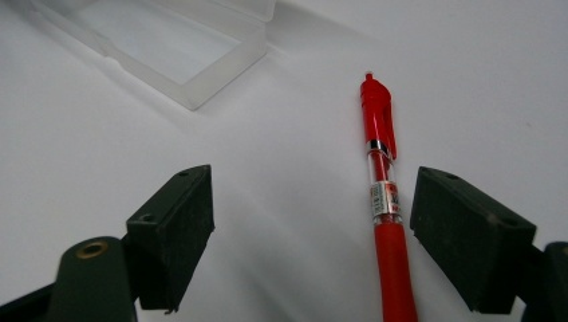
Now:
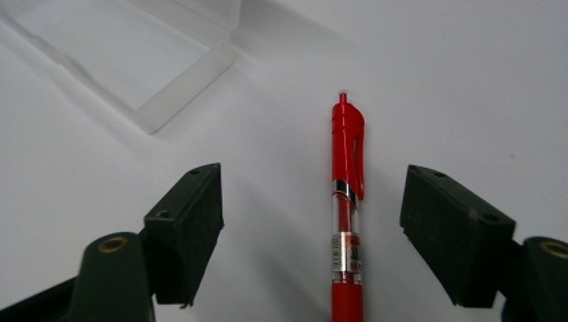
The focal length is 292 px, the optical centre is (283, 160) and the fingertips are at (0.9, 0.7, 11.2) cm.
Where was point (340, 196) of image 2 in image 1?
[375, 153]
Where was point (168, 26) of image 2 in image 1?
[203, 25]
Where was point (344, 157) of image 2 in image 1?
[376, 122]
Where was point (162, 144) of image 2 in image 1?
[204, 119]
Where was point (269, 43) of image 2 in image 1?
[298, 39]
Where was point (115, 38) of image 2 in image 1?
[155, 34]
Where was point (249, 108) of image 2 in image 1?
[283, 89]
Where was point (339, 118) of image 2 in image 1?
[367, 92]
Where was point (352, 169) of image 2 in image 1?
[384, 132]
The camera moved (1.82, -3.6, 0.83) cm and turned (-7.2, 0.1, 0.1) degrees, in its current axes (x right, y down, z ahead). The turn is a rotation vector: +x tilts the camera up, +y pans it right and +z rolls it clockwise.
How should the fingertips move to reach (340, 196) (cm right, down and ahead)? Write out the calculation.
In image 1: (375, 153)
Lens distortion: small
Corrected for the turn = (375, 153) rotated by (7.2, -0.1, -0.1) degrees = (375, 116)
Disparity in y = 116 − 196 = -80 px
Pixels from centre = 116 − 160 = -44 px
Depth = (focal length × move down − pixels from centre × move ahead) / disparity = (292 × (-3.6) − (-44) × 0.83) / (-80) = (-1051.2 − (-36.52)) / (-80) = -1014.68 / (-80) = 12.7 cm
Right of the camera = (x − centre x) × depth / focal length = (340 − 283) × 12.7 / 292 = 2.5 cm
Down from the camera = (y − centre y) × depth / focal length = (196 − 160) × 12.7 / 292 = 1.6 cm
From the fingertips = (right, down, depth) − fingertips = (2.5, 1.6, 12.7) − (0.9, 0.7, 11.2) = (1.6, 0.9, 1.5) cm
Is that point where the fingertips would close? maybe
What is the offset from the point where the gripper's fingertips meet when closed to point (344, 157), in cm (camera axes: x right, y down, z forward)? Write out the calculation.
In image 1: (376, 122)
Lens distortion: small
Corrected for the turn = (376, 122) rotated by (7.2, -0.1, -0.1) degrees = (378, 84)
Disparity in y = 84 − 157 = -73 px
Pixels from centre = 84 − 160 = -76 px
Depth = (focal length × move down − pixels from centre × move ahead) / disparity = (292 × (-3.6) − (-76) × 0.83) / (-73) = (-1051.2 − (-63.08)) / (-73) = -988.12 / (-73) = 13.5 cm
Right of the camera = (x − centre x) × depth / focal length = (344 − 283) × 13.5 / 292 = 2.8 cm
Down from the camera = (y − centre y) × depth / focal length = (157 − 160) × 13.5 / 292 = -0.1 cm
From the fingertips = (right, down, depth) − fingertips = (2.8, -0.1, 13.5) − (0.9, 0.7, 11.2) = (1.9, -0.8, 2.3) cm
Is that point where the fingertips would close? no
